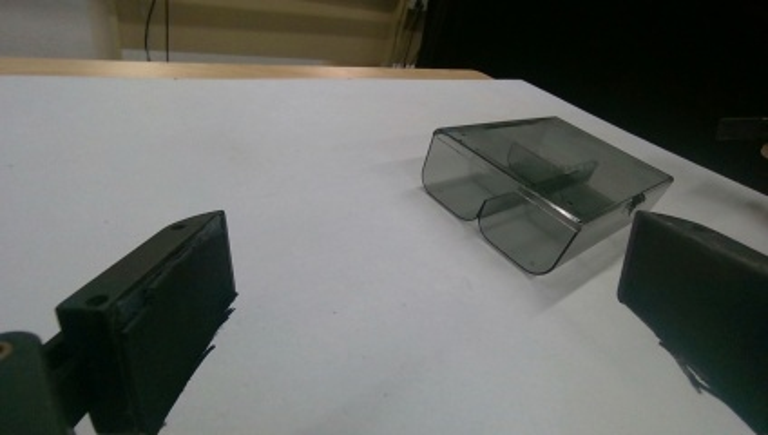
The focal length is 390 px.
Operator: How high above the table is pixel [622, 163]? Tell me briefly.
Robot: It's 4cm up.
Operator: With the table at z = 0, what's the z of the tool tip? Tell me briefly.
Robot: The tips are 8cm up.
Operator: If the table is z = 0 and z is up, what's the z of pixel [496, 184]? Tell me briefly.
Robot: It's 4cm up.
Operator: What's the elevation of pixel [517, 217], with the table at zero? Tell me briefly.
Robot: It's 3cm up.
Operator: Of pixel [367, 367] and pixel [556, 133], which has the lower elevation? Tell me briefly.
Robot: It's pixel [367, 367].
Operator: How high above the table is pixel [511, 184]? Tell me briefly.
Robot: Its height is 5cm.
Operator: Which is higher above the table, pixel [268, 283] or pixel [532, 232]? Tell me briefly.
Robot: Pixel [532, 232] is higher.
